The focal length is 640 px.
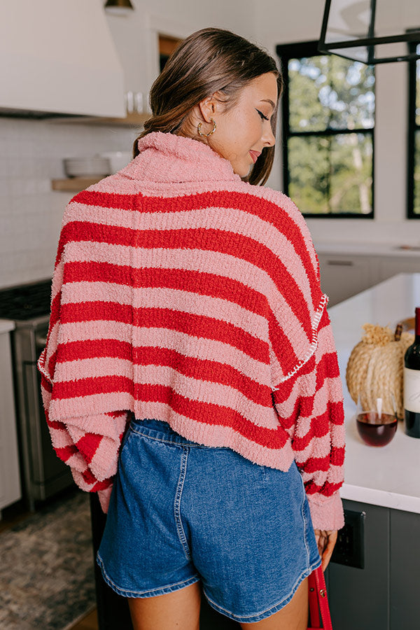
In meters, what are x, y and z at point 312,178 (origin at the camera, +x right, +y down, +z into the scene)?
(0.94, -1.25, 5.86)

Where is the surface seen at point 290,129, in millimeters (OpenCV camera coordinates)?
(736, -1700, 5871)

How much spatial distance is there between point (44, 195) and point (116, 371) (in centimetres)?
291

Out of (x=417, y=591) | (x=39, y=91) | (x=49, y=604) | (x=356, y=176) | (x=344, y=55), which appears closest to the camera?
(x=417, y=591)

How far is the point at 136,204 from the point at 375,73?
16.3ft

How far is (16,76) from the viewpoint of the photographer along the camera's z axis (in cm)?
268

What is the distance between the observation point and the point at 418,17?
59.2 inches

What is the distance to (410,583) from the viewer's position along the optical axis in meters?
1.15

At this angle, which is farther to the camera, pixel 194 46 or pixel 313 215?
pixel 313 215

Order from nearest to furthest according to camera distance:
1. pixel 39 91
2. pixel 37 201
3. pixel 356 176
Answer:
pixel 39 91 → pixel 37 201 → pixel 356 176

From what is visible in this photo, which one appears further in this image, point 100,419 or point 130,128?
point 130,128

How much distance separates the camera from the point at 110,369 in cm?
102

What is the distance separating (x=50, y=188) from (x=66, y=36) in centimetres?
98

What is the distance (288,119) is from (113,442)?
208 inches

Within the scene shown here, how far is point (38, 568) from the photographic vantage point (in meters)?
2.43

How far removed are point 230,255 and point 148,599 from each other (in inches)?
22.7

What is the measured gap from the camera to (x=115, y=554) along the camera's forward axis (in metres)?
1.04

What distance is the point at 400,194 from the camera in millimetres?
5379

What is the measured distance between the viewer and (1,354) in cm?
273

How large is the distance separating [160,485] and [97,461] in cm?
14

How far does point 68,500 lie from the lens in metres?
2.99

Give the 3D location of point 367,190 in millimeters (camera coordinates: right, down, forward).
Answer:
(1388, -1098, 5621)

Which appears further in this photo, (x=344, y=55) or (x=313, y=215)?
(x=313, y=215)
